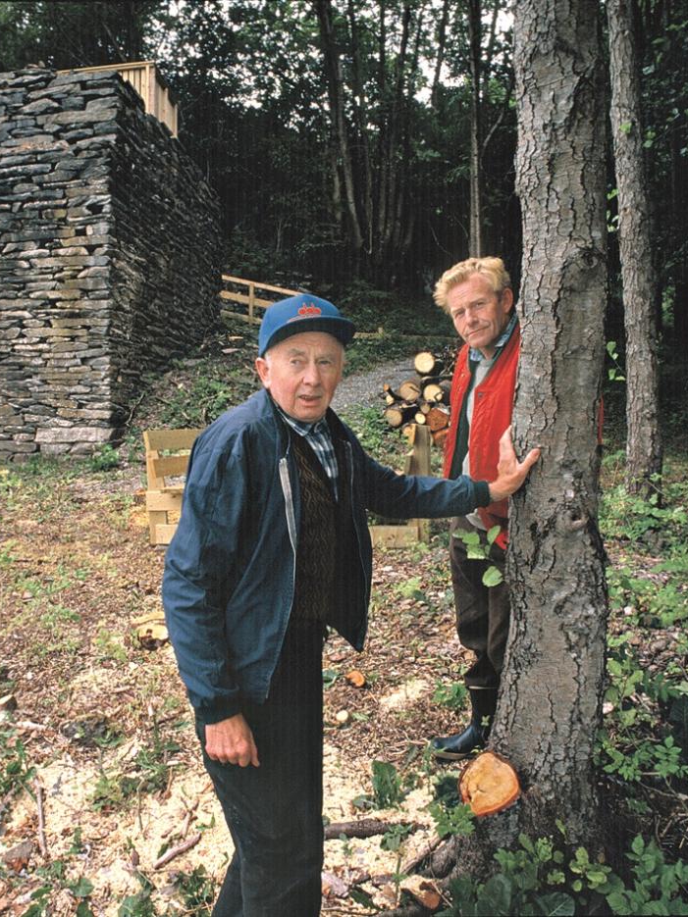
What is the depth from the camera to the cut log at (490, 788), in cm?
203.9
